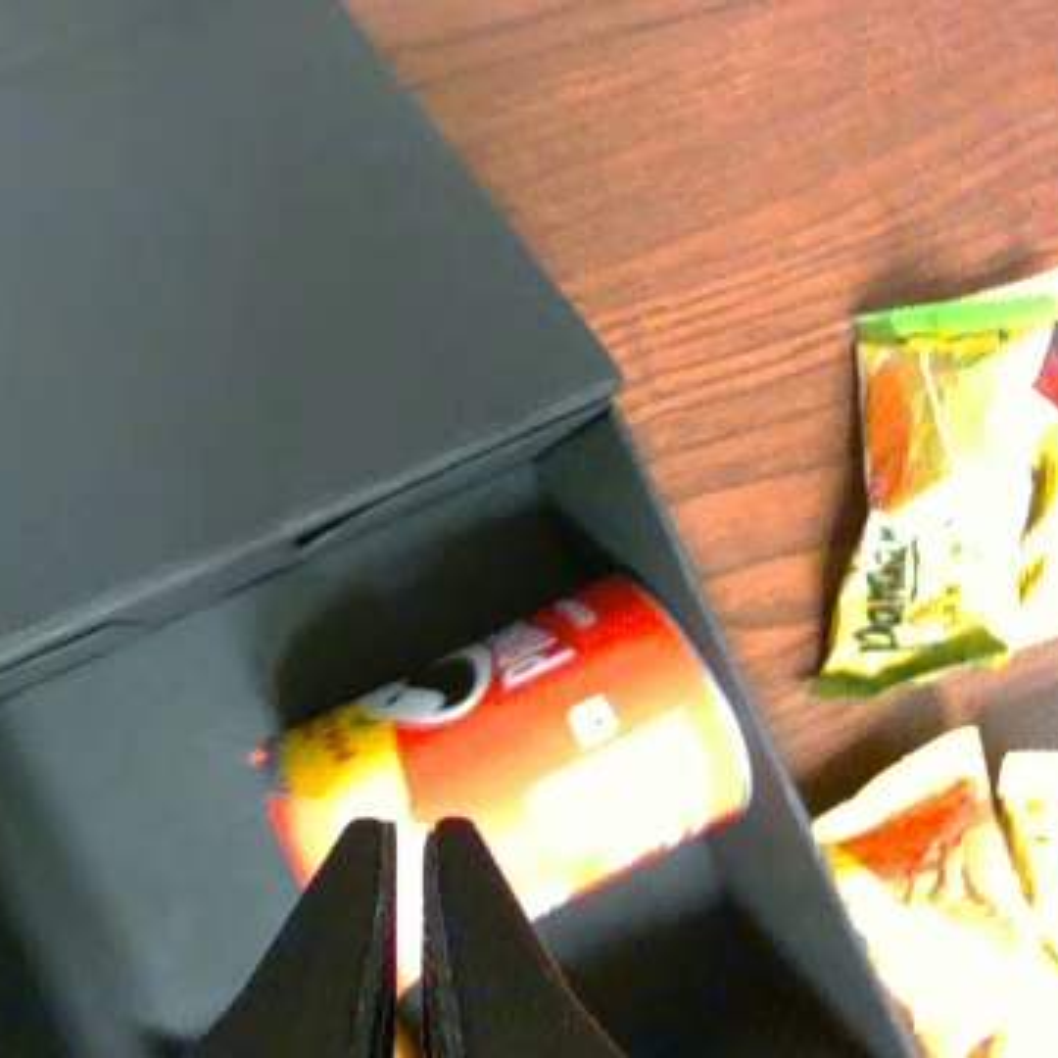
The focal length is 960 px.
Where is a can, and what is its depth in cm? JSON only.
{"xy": [556, 736], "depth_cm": 20.8}
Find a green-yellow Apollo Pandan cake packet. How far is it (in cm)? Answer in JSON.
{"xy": [1000, 568], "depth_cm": 26.8}
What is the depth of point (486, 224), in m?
0.227
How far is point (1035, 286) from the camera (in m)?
0.291
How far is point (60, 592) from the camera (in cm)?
19.4
